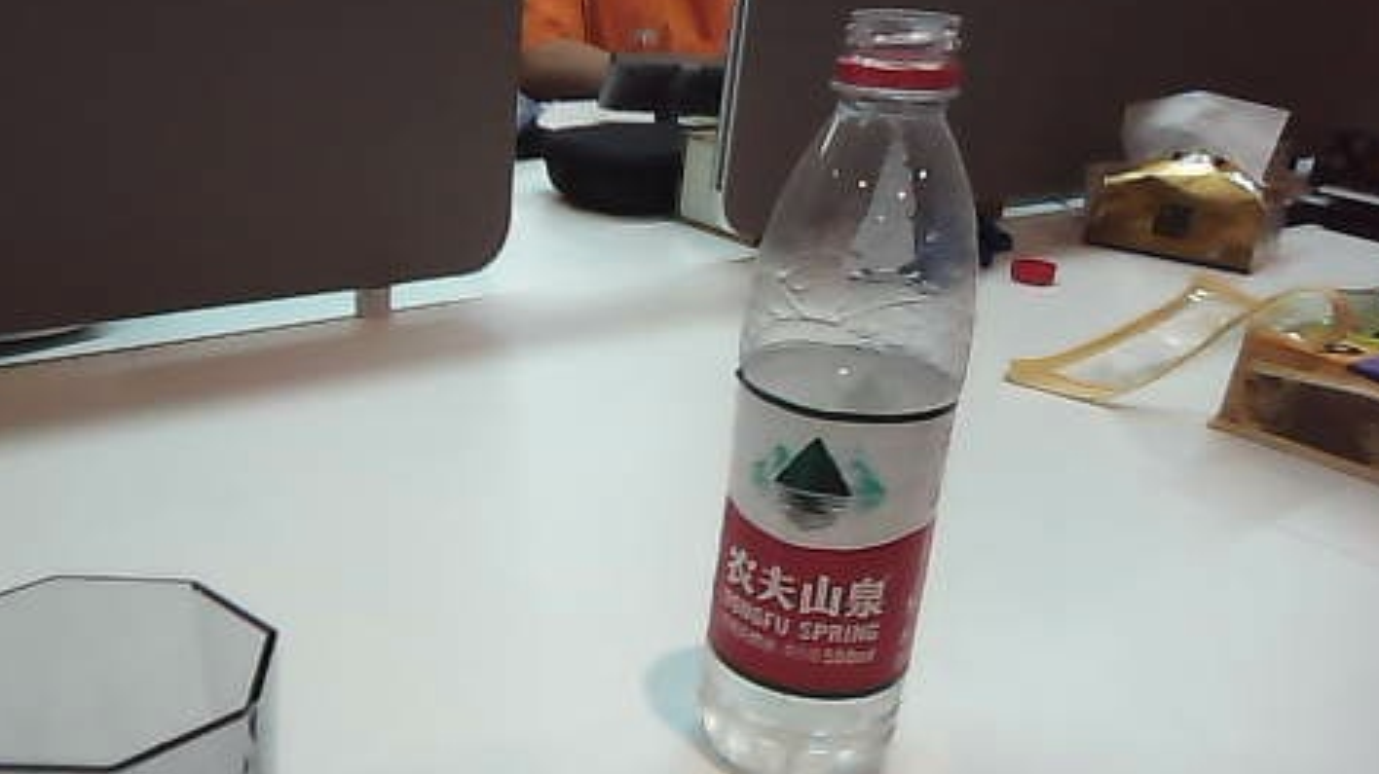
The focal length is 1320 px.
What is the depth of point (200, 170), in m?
0.730
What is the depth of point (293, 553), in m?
0.550
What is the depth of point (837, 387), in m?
0.361
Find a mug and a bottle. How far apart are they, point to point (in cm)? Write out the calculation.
Mug: pixel (56, 734), depth ≈ 31.1 cm
Bottle: pixel (863, 302), depth ≈ 35.4 cm
Difference in the image plane ≈ 22.8 cm
Depth difference = 35.4 − 31.1 = 4.3 cm
Distance = √(difference in the image plane² + depth difference²) = √(22.8² + 4.3²) = 23.2 cm
